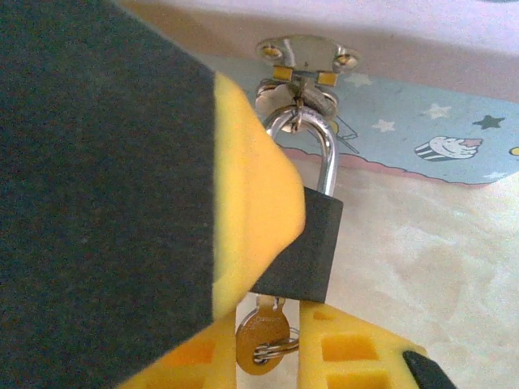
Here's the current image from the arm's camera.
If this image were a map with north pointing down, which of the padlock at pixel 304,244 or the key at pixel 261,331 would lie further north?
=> the key
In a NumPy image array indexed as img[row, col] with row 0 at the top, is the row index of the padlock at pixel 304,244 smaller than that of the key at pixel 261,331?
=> yes
